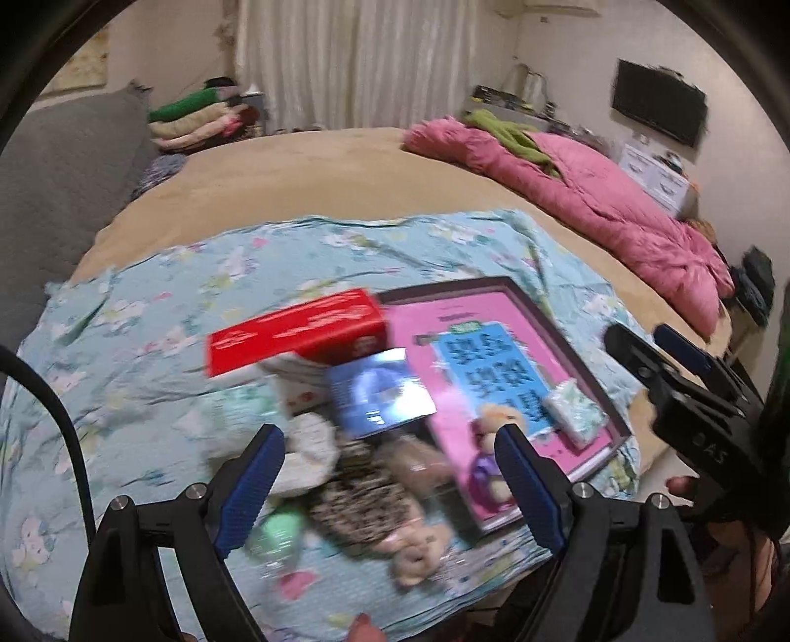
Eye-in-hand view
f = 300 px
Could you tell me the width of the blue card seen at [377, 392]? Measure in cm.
approx. 7.6 cm

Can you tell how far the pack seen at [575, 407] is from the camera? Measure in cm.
approx. 29.2 cm

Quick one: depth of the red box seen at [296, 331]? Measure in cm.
approx. 26.5 cm

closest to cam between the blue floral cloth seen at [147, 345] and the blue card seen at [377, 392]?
the blue card

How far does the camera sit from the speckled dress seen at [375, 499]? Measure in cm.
approx. 21.2 cm

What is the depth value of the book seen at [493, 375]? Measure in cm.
approx. 34.3 cm

